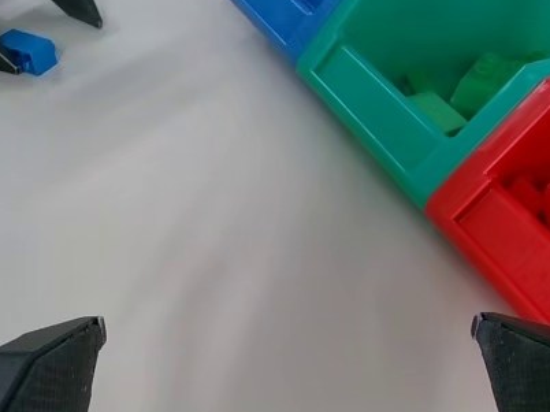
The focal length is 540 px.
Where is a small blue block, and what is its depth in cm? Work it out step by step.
Pixel: (32, 51)
Edge pixels: (18, 30), (47, 70)
Span in pixels = √((47 - 18)² + (70 - 30)²) = 49 px
Physical span ≈ 3.0 cm
Depth = focal length · physical span / span in pixels = 540 · 3.0 / 49 = 33.1 cm
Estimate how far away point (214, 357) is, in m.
0.210
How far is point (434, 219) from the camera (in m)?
0.216
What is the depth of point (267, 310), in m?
0.224
